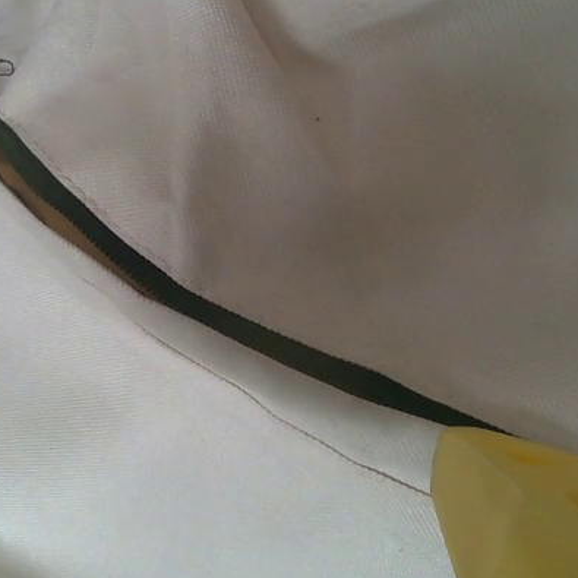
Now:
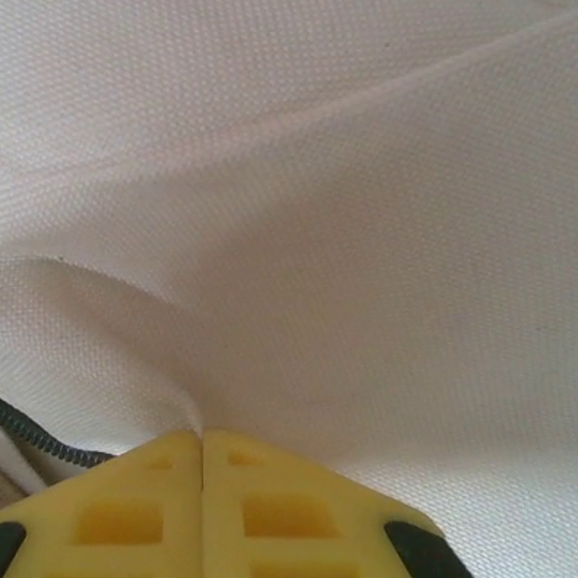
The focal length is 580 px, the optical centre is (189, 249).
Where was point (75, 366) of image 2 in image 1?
[279, 185]
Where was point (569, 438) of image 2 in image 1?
out of view
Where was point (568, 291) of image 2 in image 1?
out of view
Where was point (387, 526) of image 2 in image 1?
on the gripper
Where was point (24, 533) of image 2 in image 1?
on the gripper
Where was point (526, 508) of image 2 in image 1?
out of view
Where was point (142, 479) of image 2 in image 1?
on the gripper
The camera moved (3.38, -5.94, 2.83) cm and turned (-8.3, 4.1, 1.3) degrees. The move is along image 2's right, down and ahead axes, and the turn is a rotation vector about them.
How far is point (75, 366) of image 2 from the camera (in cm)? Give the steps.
Same point in image 1: (279, 185)
Lens distortion: small
Without the rotation = (279, 185) rotated by (8.3, -4.1, -1.3) degrees = (236, 97)
Disparity in y = 97 - 366 = -269 px
Pixels from centre = 97 - 249 = -152 px
Depth = (focal length * move down - pixels from centre * move ahead) / disparity = (580 * (-5.94) - (-152) * 2.83) / (-269) = (-3445.2 - (-430.16)) / (-269) = -3015.04 / (-269) = 11.2 cm
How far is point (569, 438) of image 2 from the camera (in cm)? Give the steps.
Same point in image 1: out of view, so can't triangulate
Depth by eye: about 10.5 cm
